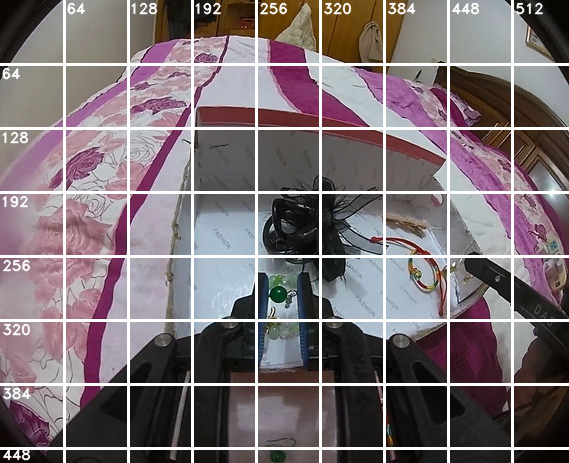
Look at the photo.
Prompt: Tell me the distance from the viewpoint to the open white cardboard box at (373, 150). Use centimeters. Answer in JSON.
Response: {"estimate_cm": 19.0}

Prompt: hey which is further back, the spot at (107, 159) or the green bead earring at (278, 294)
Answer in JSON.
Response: {"estimate": "spot at (107, 159)"}

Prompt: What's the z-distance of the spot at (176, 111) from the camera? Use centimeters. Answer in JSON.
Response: {"estimate_cm": 30.7}

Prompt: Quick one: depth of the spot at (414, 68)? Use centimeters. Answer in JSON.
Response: {"estimate_cm": 150.0}

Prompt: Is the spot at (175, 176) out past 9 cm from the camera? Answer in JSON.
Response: {"estimate": true}

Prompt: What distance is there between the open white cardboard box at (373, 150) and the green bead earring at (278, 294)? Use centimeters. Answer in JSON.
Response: {"estimate_cm": 16.2}

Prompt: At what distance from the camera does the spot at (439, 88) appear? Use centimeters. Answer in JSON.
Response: {"estimate_cm": 109.3}

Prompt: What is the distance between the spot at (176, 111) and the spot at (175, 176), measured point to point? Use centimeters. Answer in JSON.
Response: {"estimate_cm": 19.1}

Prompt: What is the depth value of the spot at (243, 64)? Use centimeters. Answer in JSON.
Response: {"estimate_cm": 67.6}

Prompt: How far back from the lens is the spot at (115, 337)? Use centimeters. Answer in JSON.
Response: {"estimate_cm": 10.1}

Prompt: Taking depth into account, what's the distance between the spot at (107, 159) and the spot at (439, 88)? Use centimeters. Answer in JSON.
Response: {"estimate_cm": 196.4}

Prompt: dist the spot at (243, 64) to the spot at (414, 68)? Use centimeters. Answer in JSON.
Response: {"estimate_cm": 202.3}

